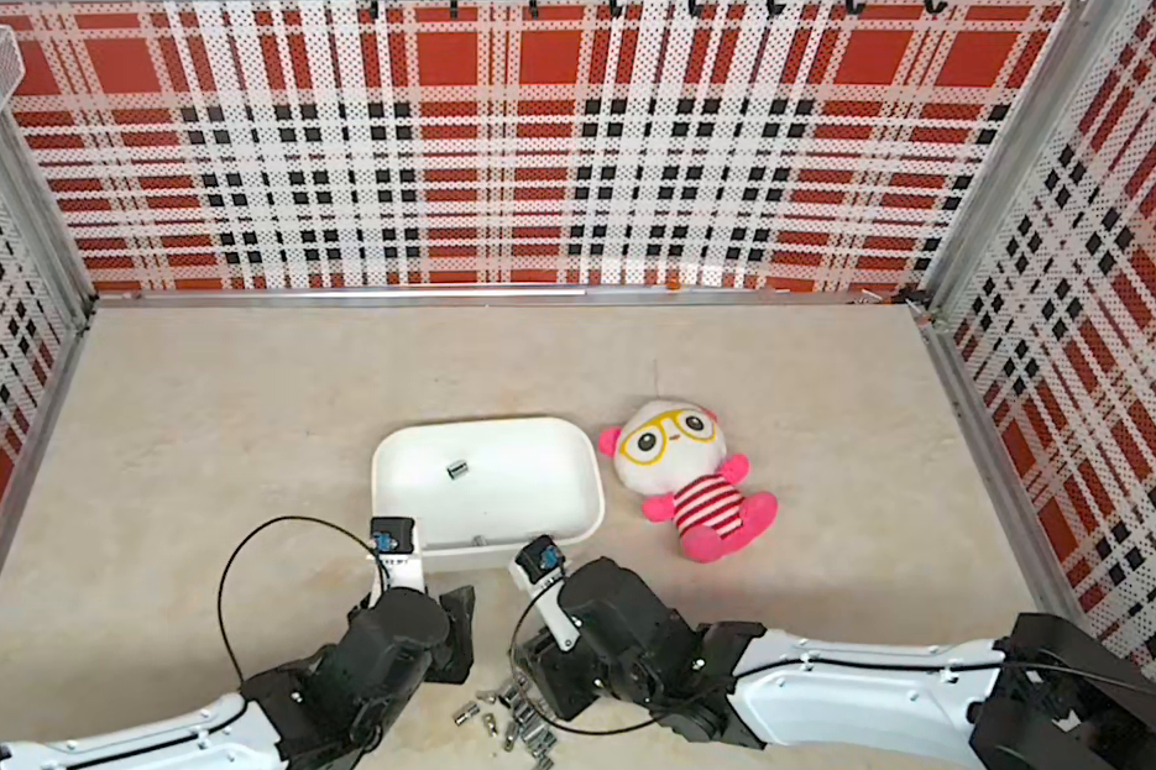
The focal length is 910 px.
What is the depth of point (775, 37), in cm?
100.1
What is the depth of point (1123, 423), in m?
0.933
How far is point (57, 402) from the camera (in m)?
1.172
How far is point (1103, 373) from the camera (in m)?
0.961
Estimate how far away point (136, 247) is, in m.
1.236
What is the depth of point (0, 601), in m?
0.964
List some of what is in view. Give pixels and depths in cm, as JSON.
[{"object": "pink white plush doll", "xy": [669, 451], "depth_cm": 98.6}]
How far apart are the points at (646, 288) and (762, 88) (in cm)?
32.8
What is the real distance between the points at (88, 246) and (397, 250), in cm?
41.7
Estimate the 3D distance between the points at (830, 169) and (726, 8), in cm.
27.6
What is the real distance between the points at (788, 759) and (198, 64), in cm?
94.4
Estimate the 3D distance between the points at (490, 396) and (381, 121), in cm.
35.7
